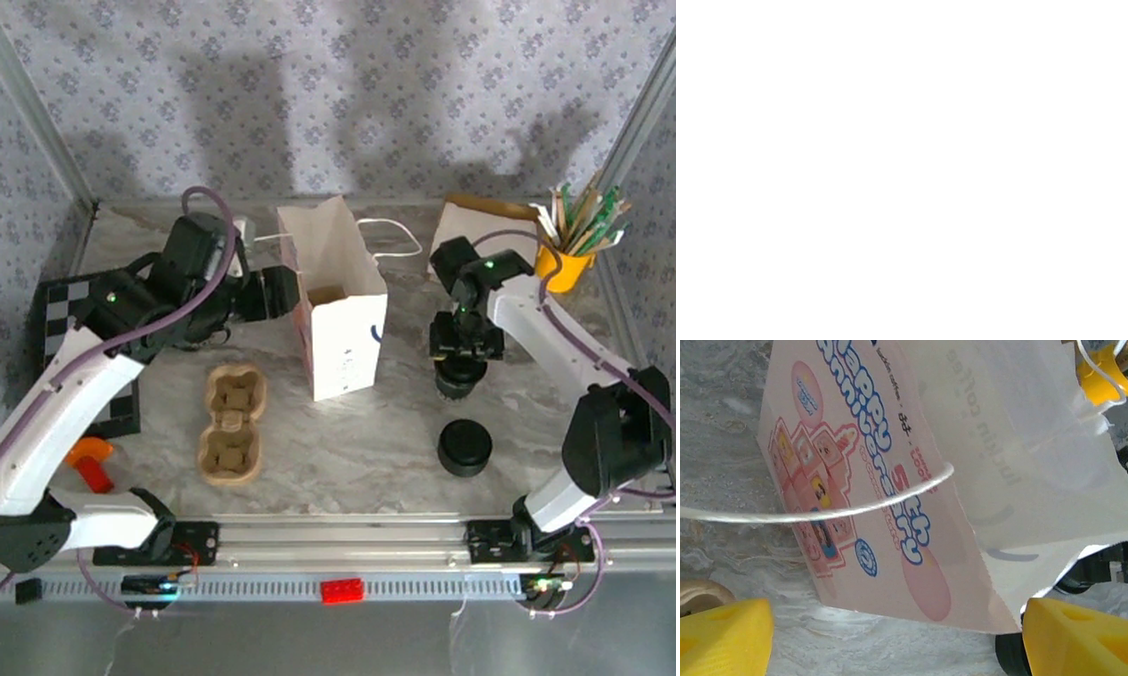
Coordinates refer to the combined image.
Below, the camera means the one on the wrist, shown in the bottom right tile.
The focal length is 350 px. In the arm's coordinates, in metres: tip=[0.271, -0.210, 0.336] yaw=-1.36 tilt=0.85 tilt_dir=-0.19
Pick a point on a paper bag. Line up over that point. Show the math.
Paper bag: at (986, 451)
Spot straight below the gripper: (776, 605)
Gap right in the picture ≈ 0.113 m
Gap up in the picture ≈ 0.108 m
Picture right, in the arm's axes = (cos(yaw), sin(yaw)) = (cos(-1.36), sin(-1.36)) = (0.209, -0.978)
Picture up, in the arm's axes = (-sin(yaw), cos(yaw)) = (0.978, 0.209)
Move = gap right * picture right + gap up * picture up = 0.113 * (0.209, -0.978) + 0.108 * (0.978, 0.209) = (0.129, -0.088) m
New position = tip + move = (0.271, -0.210) + (0.129, -0.088) = (0.400, -0.298) m
Length of the move = sqrt(0.129^2 + (-0.088)^2) = 0.156 m
Lined up before the move (within 0.02 m)? 0.156 >= 0.02, so no
